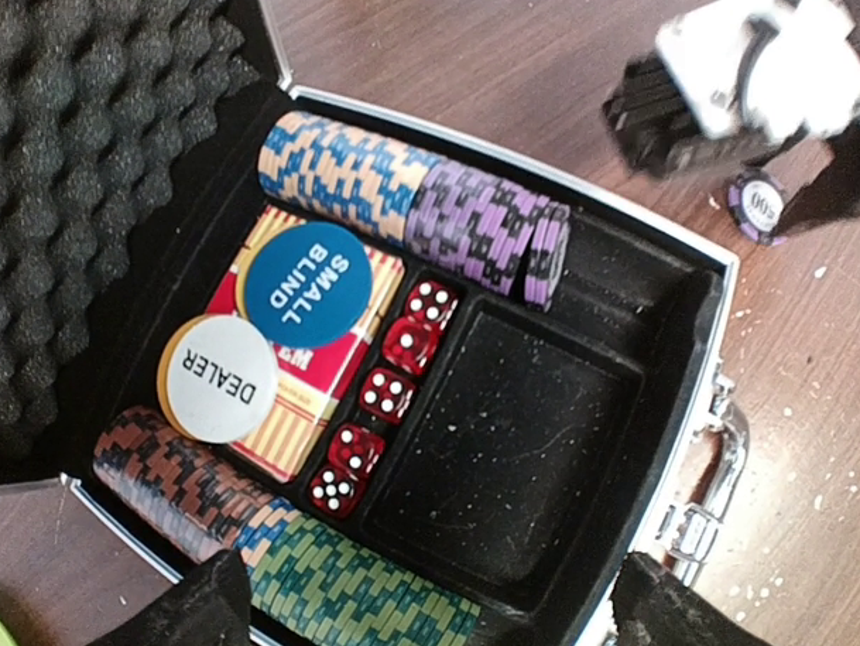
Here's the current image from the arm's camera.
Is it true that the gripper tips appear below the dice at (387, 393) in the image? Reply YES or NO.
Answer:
YES
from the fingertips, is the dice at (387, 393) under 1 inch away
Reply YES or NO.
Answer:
NO
